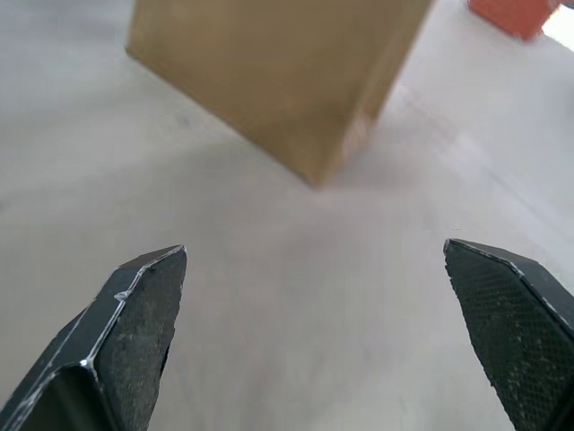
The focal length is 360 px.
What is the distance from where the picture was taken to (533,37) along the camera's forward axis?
49.3 cm

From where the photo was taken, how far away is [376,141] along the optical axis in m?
0.28

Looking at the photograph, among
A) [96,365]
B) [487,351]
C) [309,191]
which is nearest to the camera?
[96,365]

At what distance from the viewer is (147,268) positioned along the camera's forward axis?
76mm

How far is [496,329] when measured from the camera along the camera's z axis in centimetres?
7.7

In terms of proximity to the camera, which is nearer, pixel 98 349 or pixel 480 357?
pixel 98 349

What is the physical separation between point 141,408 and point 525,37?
0.63 meters

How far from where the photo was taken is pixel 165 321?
0.276 ft

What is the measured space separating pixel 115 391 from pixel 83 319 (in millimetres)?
14

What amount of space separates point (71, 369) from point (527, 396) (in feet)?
0.27

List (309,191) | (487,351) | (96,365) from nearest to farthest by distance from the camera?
1. (96,365)
2. (487,351)
3. (309,191)

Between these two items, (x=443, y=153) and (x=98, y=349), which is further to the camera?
(x=443, y=153)

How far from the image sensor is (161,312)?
82 mm

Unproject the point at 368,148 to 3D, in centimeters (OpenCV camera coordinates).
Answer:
(6.5, -5.1, 26.9)

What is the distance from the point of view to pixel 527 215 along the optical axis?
0.27m

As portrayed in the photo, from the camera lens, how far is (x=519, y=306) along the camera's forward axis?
0.07 meters

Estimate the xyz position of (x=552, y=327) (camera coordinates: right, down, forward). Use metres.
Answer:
(0.047, 0.020, 0.061)

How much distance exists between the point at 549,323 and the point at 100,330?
3.09 inches

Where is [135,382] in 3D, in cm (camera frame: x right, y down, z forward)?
(-2.8, 3.2, 6.8)

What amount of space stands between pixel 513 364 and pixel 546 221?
0.834 feet

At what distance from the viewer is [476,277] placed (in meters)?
0.09

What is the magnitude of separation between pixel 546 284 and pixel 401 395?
0.310 ft
